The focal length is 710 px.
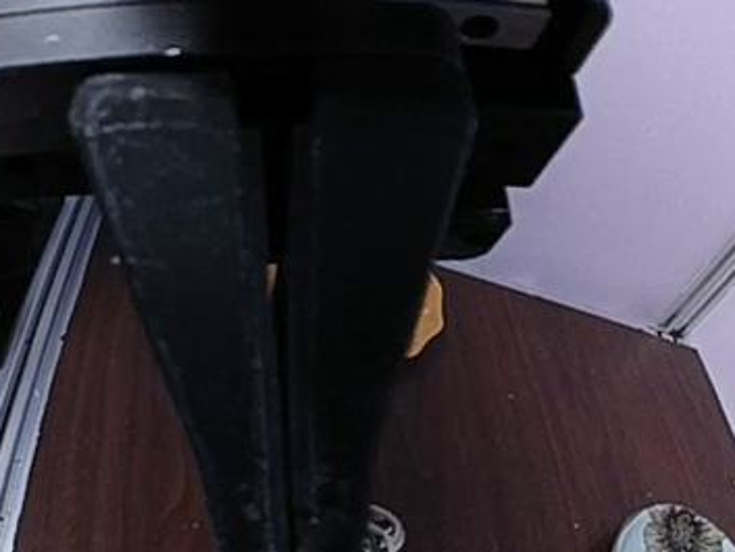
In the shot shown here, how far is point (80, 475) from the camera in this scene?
0.39 metres

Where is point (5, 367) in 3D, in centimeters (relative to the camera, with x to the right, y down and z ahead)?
(-23.7, 5.7, 41.8)

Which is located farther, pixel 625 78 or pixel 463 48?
pixel 625 78

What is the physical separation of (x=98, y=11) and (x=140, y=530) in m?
0.37

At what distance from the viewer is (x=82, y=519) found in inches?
14.58

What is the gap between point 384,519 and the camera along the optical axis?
45.8 cm

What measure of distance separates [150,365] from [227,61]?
1.390 ft

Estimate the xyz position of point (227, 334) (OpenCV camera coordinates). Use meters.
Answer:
(-0.015, 0.006, 0.077)

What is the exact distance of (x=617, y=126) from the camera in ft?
2.27

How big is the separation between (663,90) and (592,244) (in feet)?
0.68

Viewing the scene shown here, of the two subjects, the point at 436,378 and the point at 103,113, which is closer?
the point at 103,113

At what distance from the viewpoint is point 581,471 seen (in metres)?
0.58

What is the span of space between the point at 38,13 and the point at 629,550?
561 millimetres

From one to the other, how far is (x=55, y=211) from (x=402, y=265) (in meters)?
0.52

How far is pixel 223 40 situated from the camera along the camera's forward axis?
0.262 ft

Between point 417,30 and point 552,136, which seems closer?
point 417,30

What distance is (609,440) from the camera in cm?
62.4

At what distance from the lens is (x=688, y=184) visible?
0.75 metres

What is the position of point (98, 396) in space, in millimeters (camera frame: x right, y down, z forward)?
(-176, 78, 437)

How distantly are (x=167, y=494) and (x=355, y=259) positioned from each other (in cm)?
37.4

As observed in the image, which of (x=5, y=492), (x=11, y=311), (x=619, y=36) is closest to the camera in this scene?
(x=5, y=492)

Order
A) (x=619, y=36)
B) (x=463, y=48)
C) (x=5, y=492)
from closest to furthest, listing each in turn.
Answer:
(x=463, y=48), (x=5, y=492), (x=619, y=36)

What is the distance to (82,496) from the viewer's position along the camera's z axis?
0.38 m
